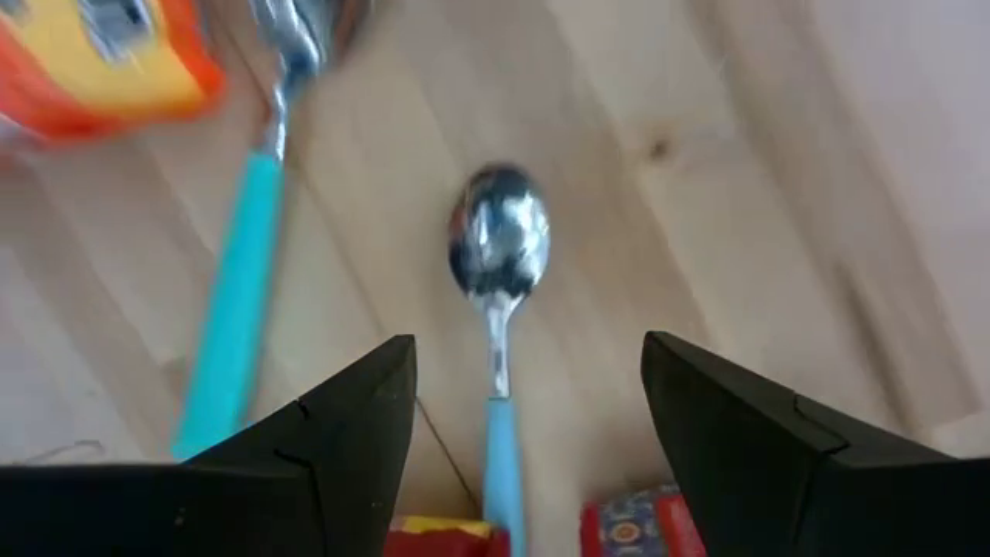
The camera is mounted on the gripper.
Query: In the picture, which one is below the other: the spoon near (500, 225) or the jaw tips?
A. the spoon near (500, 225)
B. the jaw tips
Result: B.
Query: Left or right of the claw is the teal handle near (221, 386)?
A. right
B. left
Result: B.
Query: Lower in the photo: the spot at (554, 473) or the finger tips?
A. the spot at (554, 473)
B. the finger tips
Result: A.
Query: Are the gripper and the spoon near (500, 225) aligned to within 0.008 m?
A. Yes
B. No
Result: B.
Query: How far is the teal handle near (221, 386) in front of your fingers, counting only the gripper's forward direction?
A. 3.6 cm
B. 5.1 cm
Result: B.
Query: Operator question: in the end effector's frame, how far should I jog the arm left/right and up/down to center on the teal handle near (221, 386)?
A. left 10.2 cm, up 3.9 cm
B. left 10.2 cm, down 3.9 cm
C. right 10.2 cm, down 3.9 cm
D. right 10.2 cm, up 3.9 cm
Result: B.
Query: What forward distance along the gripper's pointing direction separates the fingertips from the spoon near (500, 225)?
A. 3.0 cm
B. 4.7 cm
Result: B.
